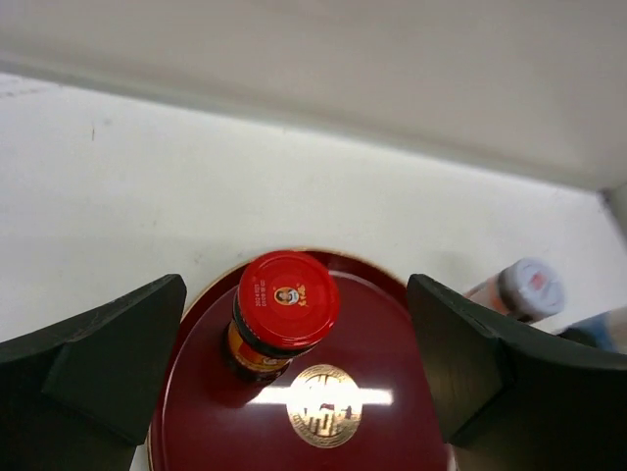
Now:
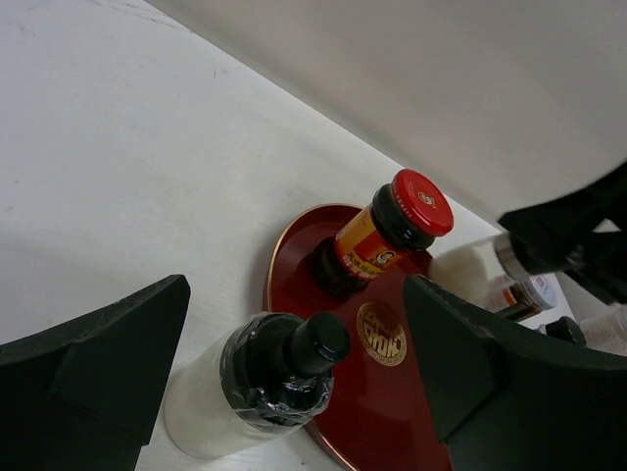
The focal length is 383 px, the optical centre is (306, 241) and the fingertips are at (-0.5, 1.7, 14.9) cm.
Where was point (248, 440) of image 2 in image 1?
out of view
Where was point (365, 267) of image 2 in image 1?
[260, 367]
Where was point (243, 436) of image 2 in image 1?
out of view
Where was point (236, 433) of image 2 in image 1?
out of view
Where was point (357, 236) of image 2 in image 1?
[235, 342]
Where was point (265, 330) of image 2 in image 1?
out of view
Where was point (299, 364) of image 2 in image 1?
out of view
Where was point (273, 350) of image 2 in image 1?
out of view
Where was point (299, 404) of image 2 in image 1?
out of view
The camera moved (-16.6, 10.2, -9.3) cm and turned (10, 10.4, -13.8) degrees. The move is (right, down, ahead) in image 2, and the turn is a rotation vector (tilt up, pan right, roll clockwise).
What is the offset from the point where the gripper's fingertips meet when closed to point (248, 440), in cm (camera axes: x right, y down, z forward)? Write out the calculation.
Match in image 1: out of view, so can't triangulate
Depth ≈ 19.9 cm
Right of the camera = (x - centre x) × depth / focal length = (248 - 306) × 19.9 / 383 = -3.0 cm
Down from the camera = (y - centre y) × depth / focal length = (440 - 241) × 19.9 / 383 = 10.3 cm
Offset = (right, down, depth) - fingertips = (-3.0, 10.3, 19.9) - (-0.5, 1.7, 14.9) = (-2.5, 8.6, 5.0) cm
Would closing now pinch that exact spot? no
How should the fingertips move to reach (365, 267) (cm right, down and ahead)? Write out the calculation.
Match in image 1: (260, 367)
Lens distortion: small
With the camera's turn undone = (260, 367) rotated by (-10, -10.4, 13.8) degrees = (139, 428)
Disparity in x = 139 - 365 = -226 px
Pixels from centre = 139 - 306 = -167 px
Depth = (focal length × move right - pixels from centre × move ahead) / disparity = (383 × (-16.6) - (-167) × (-9.3)) / (-226) = (-6357.8 - 1553.1) / (-226) = -7910.9 / (-226) = 35.0 cm
Right of the camera = (x - centre x) × depth / focal length = (365 - 306) × 35.0 / 383 = 5.4 cm
Down from the camera = (y - centre y) × depth / focal length = (267 - 241) × 35.0 / 383 = 2.4 cm
Offset = (right, down, depth) - fingertips = (5.4, 2.4, 35.0) - (-0.5, 1.7, 14.9) = (5.9, 0.7, 20.1) cm
Would closing now pinch that exact spot? no
